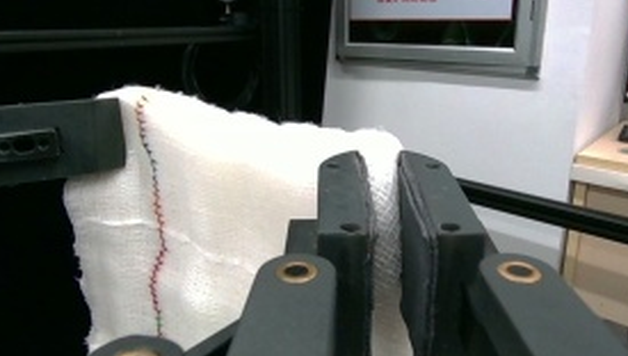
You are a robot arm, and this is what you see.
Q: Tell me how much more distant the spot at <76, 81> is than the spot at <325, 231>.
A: approx. 1.07 meters
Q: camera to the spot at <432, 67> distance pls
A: approx. 1.34 meters
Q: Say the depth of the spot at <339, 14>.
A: approx. 1.49 meters
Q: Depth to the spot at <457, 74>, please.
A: approx. 1.30 meters
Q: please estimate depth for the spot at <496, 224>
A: approx. 1.34 meters
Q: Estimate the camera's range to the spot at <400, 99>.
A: approx. 1.44 meters
